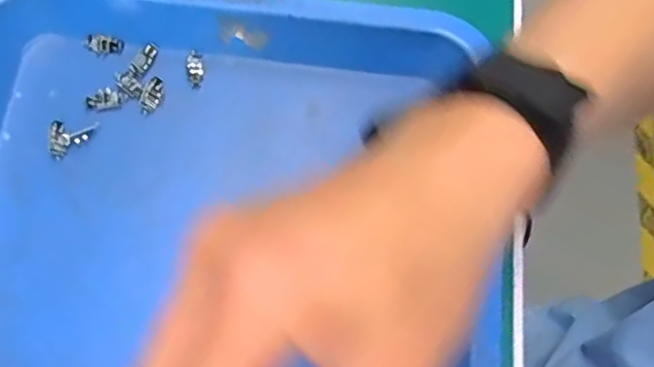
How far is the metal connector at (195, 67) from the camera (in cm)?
38.6
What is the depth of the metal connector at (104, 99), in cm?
37.8
